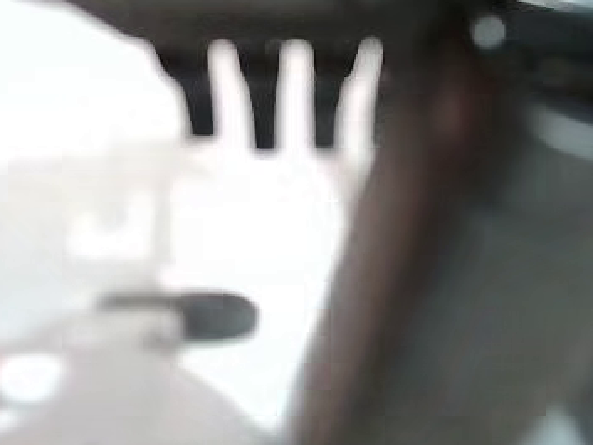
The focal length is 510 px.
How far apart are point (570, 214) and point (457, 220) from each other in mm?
11

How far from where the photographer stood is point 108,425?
0.548 ft

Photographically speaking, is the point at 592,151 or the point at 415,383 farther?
the point at 415,383

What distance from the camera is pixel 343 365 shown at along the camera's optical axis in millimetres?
78

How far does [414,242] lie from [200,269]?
0.504 metres

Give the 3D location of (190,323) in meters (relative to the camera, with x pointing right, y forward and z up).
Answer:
(-0.112, 0.547, -0.107)

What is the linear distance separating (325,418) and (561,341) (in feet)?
0.135

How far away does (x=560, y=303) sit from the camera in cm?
5.8

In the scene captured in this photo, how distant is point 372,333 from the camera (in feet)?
0.233

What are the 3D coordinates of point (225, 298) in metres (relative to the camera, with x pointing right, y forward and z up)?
(-0.076, 0.553, -0.081)

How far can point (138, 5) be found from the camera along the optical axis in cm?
6.1

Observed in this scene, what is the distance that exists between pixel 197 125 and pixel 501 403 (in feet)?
0.393

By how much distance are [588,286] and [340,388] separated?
1.58 inches

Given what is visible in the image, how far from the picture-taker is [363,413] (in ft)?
0.259

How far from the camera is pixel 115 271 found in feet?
1.763

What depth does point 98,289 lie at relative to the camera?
533 mm

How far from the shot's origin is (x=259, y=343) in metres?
0.555

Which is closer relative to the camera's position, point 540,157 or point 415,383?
point 540,157

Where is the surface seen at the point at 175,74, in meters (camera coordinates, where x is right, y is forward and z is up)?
(-0.032, 0.131, 0.039)
